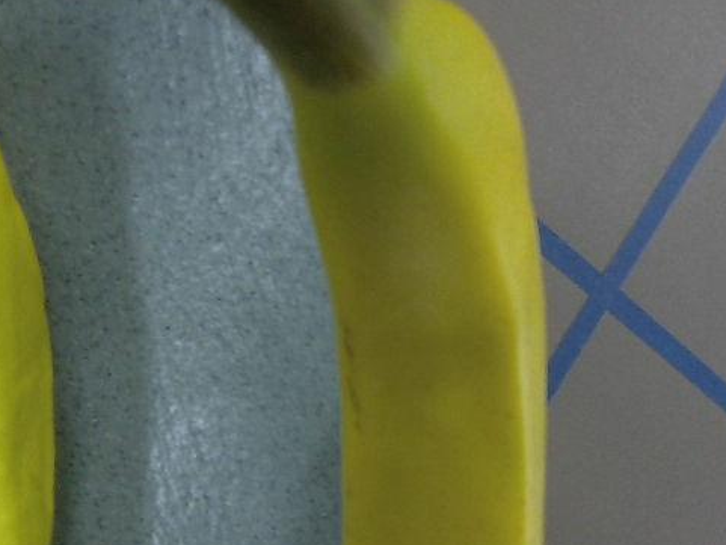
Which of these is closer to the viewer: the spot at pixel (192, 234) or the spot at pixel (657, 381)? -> The spot at pixel (192, 234).
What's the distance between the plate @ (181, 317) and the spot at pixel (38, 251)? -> 3.8 cm.
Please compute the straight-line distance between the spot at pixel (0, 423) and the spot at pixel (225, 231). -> 6.7 cm.
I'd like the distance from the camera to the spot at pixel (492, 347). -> 12.3 cm.
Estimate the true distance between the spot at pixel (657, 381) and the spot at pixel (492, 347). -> 18.9 cm.
